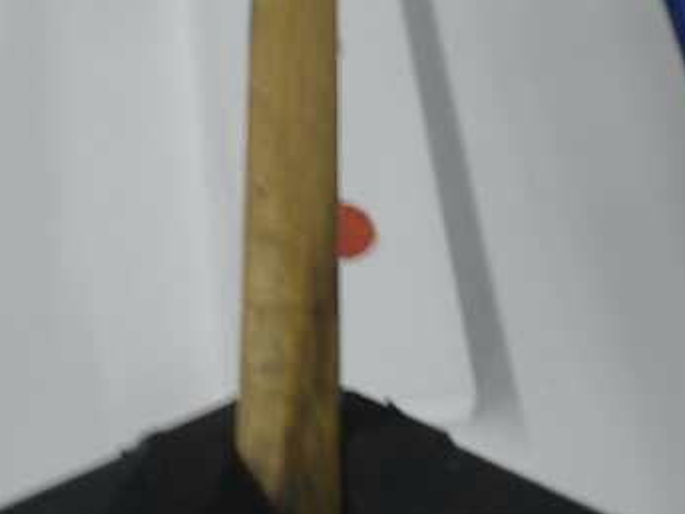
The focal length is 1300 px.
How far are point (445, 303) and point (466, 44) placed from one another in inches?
4.16

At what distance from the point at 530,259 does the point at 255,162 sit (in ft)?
0.76

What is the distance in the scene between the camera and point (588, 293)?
1.163ft

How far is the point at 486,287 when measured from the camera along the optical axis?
354mm

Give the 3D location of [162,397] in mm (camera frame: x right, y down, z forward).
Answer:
(-47, 36, 331)

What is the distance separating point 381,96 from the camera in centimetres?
36.0

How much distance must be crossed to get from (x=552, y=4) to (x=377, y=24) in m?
0.07

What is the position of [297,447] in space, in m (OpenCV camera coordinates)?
(-0.004, 0.019, 0.125)

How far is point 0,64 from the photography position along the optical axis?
15.26 inches

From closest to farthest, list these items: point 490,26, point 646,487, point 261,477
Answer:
point 261,477
point 646,487
point 490,26

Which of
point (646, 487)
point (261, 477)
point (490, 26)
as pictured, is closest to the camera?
point (261, 477)

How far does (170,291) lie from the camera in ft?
1.14

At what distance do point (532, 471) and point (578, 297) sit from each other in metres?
0.05

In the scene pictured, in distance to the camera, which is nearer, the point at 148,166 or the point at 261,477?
the point at 261,477

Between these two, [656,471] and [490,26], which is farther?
[490,26]

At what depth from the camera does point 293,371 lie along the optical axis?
12.8 cm

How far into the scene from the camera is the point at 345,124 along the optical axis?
355 millimetres

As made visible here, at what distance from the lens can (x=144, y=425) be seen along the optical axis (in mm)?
327

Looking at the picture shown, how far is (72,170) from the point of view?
1.210ft

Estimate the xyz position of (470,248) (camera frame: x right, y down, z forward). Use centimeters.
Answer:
(3.6, -0.2, 36.1)

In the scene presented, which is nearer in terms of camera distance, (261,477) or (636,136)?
(261,477)

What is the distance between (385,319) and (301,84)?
0.618ft

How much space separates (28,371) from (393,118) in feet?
0.39
